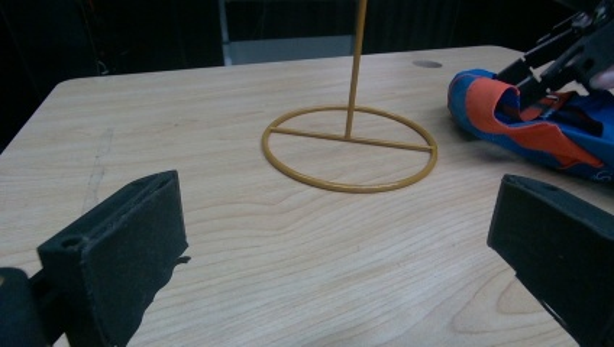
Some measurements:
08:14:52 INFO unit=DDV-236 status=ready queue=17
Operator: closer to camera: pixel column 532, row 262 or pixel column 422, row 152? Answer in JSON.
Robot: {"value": "pixel column 532, row 262"}
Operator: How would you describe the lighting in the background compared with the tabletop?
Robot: Much darker than the tabletop
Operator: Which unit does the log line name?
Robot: DDV-236
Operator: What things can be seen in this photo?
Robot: A pale wooden table, a yellow-brown ring with an upright rod, blue and orange fabric, and dark gripper jaws are in view.
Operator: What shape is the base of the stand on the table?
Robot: A ring with a bar across it
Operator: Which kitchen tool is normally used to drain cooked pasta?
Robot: A colander
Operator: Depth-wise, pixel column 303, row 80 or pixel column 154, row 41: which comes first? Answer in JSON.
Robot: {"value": "pixel column 303, row 80"}
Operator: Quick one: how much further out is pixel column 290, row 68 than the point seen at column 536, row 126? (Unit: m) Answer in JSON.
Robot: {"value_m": 0.255}
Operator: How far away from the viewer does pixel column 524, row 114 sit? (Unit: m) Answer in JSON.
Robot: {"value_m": 0.299}
